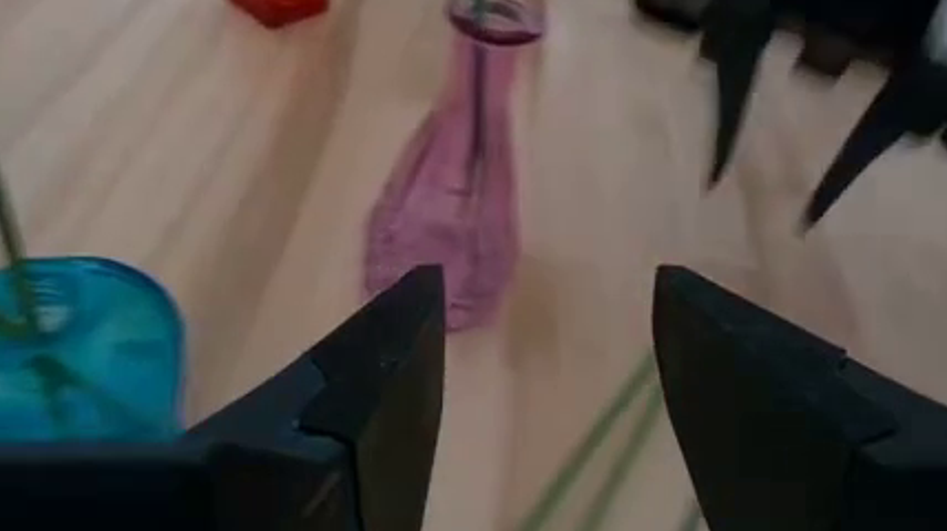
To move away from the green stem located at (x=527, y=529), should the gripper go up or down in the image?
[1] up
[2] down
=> 1
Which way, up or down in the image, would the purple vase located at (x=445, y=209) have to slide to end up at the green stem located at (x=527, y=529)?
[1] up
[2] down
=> 2
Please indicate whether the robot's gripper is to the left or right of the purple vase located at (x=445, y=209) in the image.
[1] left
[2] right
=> 2
